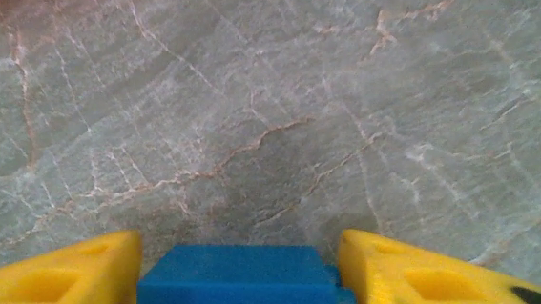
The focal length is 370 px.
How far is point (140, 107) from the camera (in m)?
0.109
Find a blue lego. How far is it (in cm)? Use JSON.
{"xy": [204, 292], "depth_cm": 6.9}
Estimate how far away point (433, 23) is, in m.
0.106
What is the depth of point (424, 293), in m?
0.072
